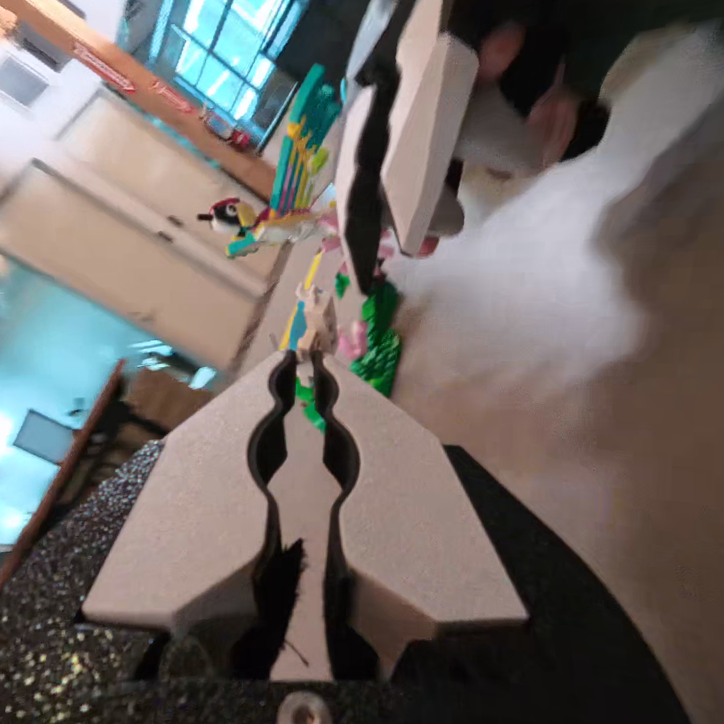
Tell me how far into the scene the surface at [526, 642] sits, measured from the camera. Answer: 2.4 in, roughly.
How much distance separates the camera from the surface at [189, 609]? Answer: Approximately 2.3 in.
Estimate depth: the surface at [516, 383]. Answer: About 8.9 in from the camera.
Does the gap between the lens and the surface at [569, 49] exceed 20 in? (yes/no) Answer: No.
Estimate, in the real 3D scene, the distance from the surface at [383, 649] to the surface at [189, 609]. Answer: I'd say 1.2 in.
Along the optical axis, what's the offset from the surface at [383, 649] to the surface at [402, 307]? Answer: I'd say 11.7 in.
